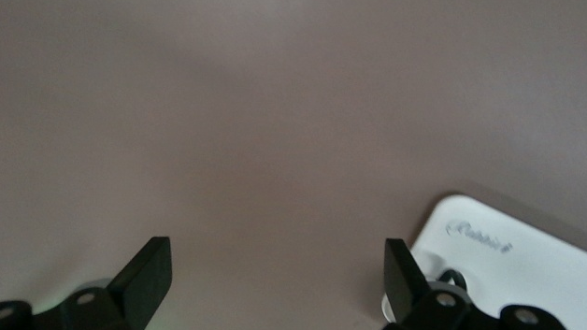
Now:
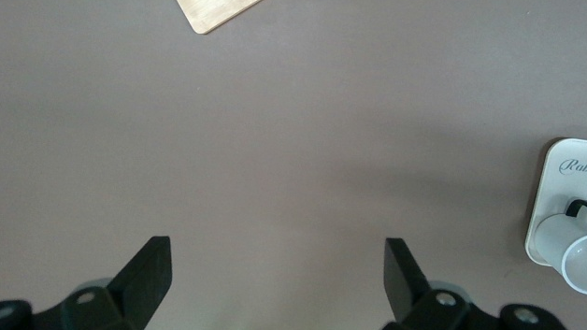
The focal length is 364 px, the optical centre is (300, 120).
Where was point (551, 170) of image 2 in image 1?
[436, 226]
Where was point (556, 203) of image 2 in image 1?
[431, 264]
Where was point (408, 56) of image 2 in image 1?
[311, 44]
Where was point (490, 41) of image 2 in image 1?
[409, 55]
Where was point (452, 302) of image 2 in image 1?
on the gripper
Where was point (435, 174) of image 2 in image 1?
[306, 188]
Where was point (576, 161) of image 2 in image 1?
[467, 224]
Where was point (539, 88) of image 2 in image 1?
[451, 128]
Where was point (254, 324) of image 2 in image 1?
[80, 286]
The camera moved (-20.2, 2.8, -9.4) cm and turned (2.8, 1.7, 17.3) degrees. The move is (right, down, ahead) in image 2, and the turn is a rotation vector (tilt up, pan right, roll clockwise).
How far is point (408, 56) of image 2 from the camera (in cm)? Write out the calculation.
Same point in image 1: (311, 44)
Lens distortion: small
Without the rotation = (311, 44) rotated by (-2.8, -1.7, -17.3) degrees = (280, 64)
Disparity in x = 280 − 408 = -128 px
Pixels from centre = 280 − 300 = -20 px
Depth = (focal length × move right − pixels from centre × move ahead) ÷ disparity = (364 × (-20.2) − (-20) × (-9.4)) ÷ (-128) = (-7352.8 − 188) ÷ (-128) = -7540.8 ÷ (-128) = 58.9 cm
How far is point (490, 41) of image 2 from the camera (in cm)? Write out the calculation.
Same point in image 1: (409, 55)
Lens distortion: small
Without the rotation = (409, 55) rotated by (-2.8, -1.7, -17.3) degrees = (375, 46)
Disparity in x = 375 − 490 = -115 px
Pixels from centre = 375 − 300 = 75 px
Depth = (focal length × move right − pixels from centre × move ahead) ÷ disparity = (364 × (-20.2) − 75 × (-9.4)) ÷ (-115) = (-7352.8 − (-705)) ÷ (-115) = -6647.8 ÷ (-115) = 57.8 cm
